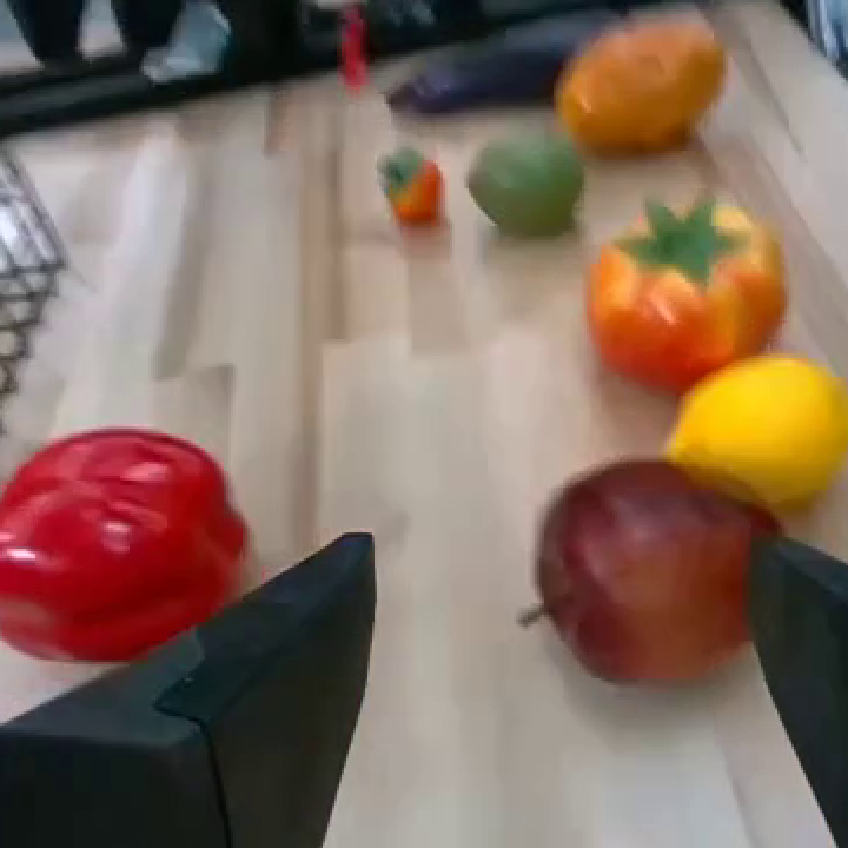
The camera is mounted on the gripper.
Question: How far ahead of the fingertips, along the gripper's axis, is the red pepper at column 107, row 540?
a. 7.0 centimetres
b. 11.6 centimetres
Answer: b.

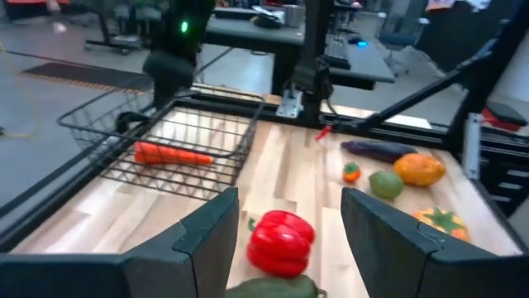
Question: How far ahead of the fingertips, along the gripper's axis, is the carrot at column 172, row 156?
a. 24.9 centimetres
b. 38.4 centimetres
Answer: b.

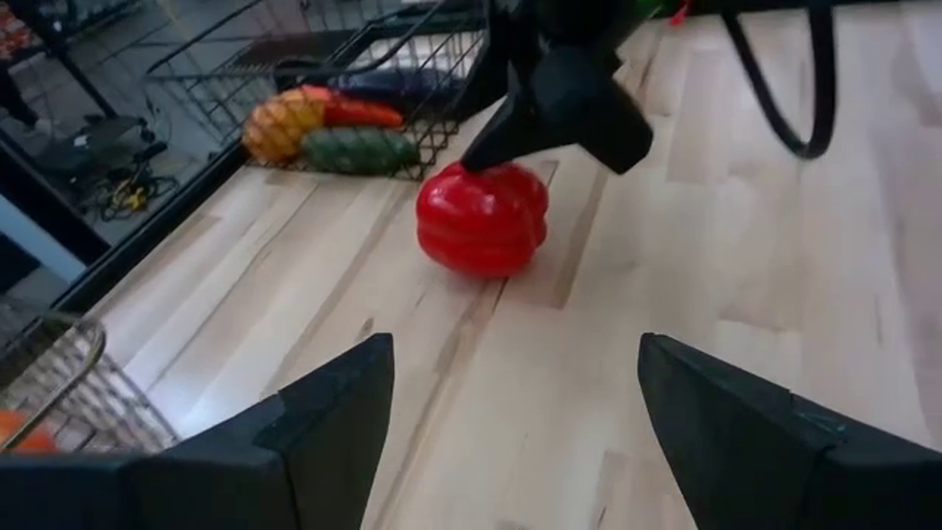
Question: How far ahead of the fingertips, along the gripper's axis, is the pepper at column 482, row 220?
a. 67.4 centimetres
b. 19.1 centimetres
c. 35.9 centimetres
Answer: b.

